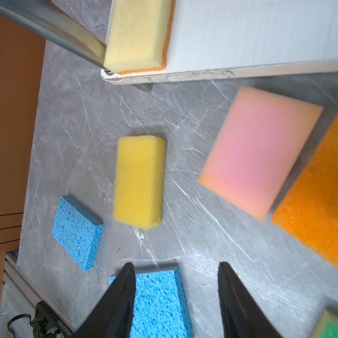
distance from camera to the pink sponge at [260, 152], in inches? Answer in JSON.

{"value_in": 6.6}

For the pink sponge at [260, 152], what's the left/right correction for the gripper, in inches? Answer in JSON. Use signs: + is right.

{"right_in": 3.0}

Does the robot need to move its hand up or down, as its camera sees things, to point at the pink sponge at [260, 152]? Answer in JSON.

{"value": "up"}

